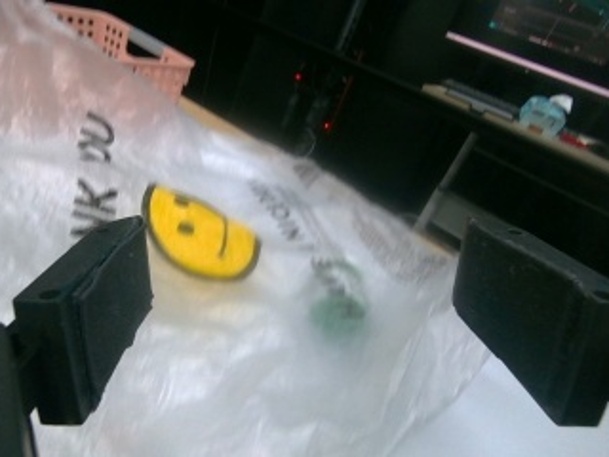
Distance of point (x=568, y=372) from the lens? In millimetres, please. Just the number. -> 73
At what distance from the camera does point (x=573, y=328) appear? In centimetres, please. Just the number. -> 7.2
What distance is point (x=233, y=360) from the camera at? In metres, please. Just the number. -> 0.249
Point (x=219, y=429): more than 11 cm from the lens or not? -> yes
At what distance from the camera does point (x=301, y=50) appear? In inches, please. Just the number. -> 49.2
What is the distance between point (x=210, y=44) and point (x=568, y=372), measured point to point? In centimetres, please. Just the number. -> 164.9
